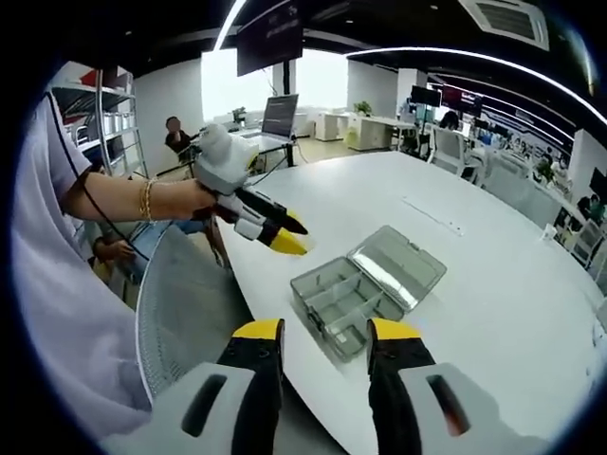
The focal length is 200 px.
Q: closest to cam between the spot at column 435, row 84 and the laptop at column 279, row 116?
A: the laptop at column 279, row 116
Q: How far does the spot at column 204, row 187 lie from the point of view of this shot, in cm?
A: 21.8 centimeters
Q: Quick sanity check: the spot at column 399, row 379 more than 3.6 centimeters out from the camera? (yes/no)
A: yes
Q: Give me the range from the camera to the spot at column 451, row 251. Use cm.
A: 44.6 centimeters
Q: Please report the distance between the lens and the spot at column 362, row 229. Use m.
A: 0.522 meters
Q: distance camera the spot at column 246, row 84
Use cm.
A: 328.4 centimeters
